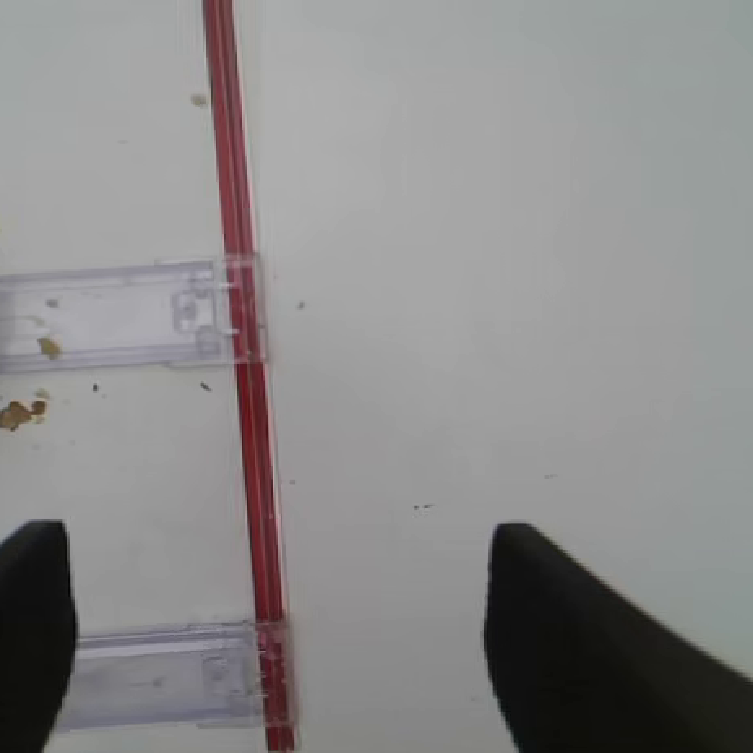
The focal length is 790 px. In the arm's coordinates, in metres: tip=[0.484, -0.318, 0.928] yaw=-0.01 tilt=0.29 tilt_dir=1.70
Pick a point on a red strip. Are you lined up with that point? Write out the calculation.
Red strip: pixel (242, 325)
Going straight down, the gripper lands at: (297, 416)
Gap right in the picture ≈ -0.019 m
Gap up in the picture ≈ 0.033 m
Picture right, in the arm's axes = (cos(yaw), sin(yaw)) = (cos(-0.01), sin(-0.01)) = (1.000, -0.010)
Picture up, in the arm's axes = (-sin(yaw), cos(yaw)) = (0.010, 1.000)
Move = gap right × picture right + gap up × picture up = -0.019 × (1.000, -0.010) + 0.033 × (0.010, 1.000) = (-0.019, 0.033) m
Target = tip + move = (0.484, -0.318) + (-0.019, 0.033) = (0.465, -0.285) m
Length of the move = √((-0.019)² + 0.033²) = 0.038 m
Lined up (within 0.02 m)? 0.038 ≥ 0.02, so no
